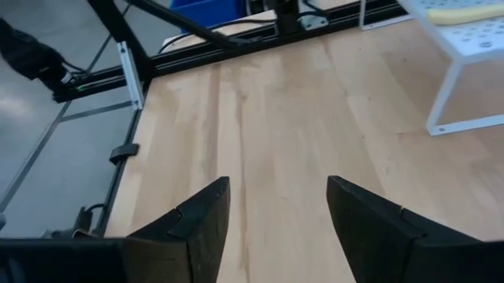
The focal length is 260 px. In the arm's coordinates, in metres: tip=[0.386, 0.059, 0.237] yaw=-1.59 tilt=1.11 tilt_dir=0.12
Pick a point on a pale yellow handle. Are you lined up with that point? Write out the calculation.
Pale yellow handle: pixel (450, 16)
Going straight down, the gripper lands: below the image
Error right in the image ≈ 0.201 m
Error up in the image ≈ 0.242 m
Image right, in the arm's axes = (cos(yaw), sin(yaw)) = (cos(-1.59), sin(-1.59)) = (-0.019, -1.000)
Image up, in the arm's axes = (-sin(yaw), cos(yaw)) = (1.000, -0.019)
Move = error right · image right + error up · image up = 0.201 · (-0.019, -1.000) + 0.242 · (1.000, -0.019) = (0.238, -0.206) m
New position = tip + move = (0.386, 0.059) + (0.238, -0.206) = (0.624, -0.147) m
Length of the move = √(0.238² + (-0.206)²) = 0.315 m
Lined up (within 0.02 m)? 0.315 ≥ 0.02, so no
